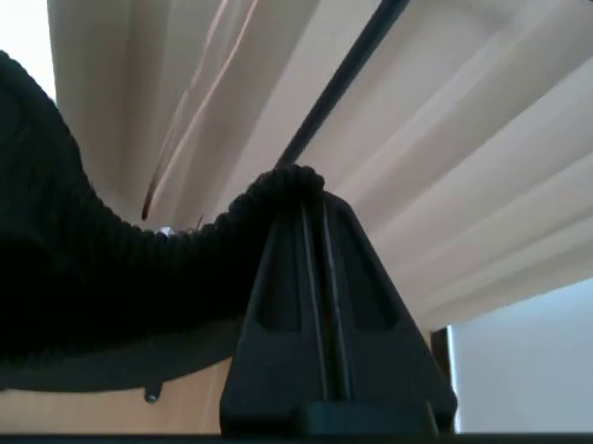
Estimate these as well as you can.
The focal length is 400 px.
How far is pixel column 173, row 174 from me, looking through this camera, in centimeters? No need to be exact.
99 centimeters, roughly.
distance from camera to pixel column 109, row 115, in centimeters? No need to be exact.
85 centimeters from the camera.
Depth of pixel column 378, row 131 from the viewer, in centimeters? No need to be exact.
Depth: 76 centimeters.
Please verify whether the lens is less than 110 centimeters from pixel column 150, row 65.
Yes.
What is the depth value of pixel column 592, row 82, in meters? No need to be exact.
Estimated at 0.62 meters.
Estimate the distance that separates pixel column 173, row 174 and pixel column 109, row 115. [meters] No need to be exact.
0.21 meters
